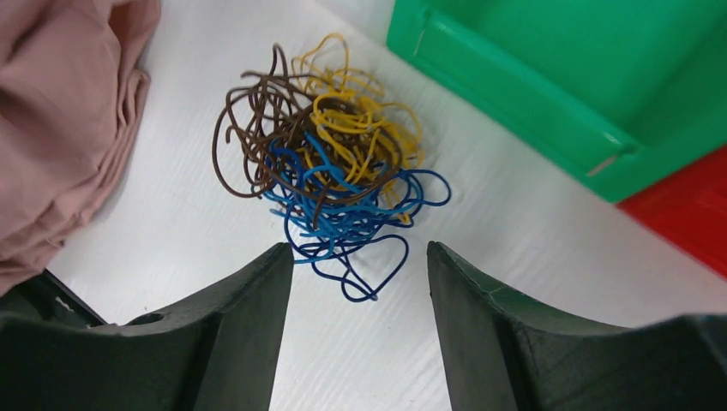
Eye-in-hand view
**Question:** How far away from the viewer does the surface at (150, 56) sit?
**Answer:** 240 millimeters

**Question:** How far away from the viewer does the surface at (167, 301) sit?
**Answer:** 257 millimeters

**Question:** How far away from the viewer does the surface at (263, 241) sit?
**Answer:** 231 millimeters

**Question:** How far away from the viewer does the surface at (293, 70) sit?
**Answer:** 213 millimeters

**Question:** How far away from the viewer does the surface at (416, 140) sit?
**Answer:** 199 millimeters

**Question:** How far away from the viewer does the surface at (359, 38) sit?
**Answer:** 202 millimeters

